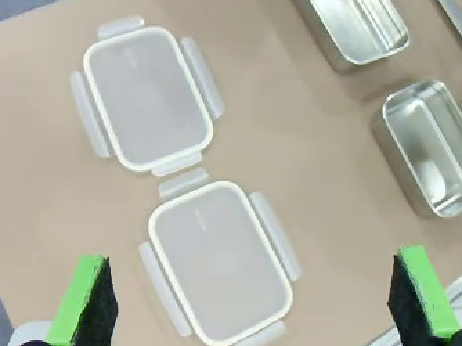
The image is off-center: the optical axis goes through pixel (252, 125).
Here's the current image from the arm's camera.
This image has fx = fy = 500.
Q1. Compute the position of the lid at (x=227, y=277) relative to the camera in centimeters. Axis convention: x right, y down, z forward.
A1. -3.1, 18.4, 58.9

